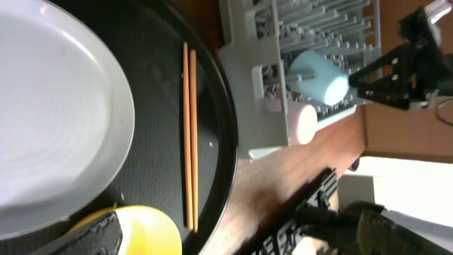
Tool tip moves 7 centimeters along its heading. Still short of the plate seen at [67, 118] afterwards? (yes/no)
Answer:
yes
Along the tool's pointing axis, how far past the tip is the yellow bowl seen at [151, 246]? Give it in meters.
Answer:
~0.118 meters
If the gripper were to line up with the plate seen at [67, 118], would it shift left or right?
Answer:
left
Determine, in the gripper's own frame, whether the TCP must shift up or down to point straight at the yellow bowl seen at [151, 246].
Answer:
down
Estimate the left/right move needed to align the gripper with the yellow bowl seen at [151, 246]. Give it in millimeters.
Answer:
left 99 millimeters
